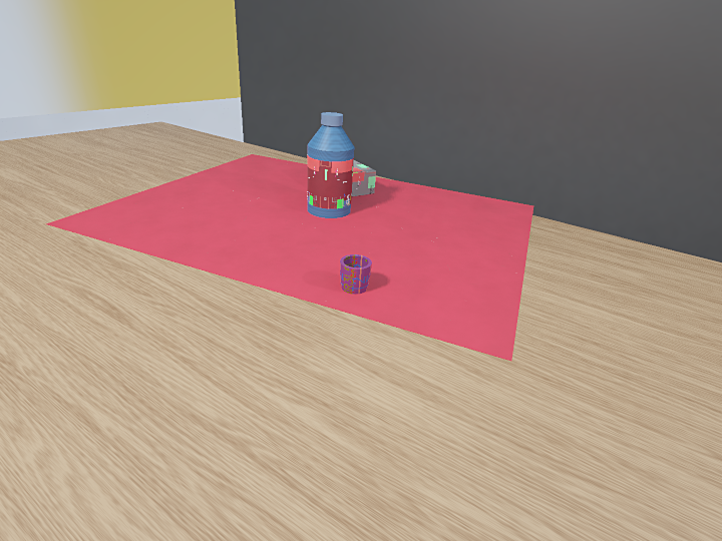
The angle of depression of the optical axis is 29 degrees.
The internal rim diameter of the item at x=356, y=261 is 3 cm.
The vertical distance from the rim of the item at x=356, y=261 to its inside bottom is 3 cm.
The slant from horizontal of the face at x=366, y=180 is 90 degrees.
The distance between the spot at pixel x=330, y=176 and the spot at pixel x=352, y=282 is 22 cm.
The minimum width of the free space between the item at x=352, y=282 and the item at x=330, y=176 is 18 cm.
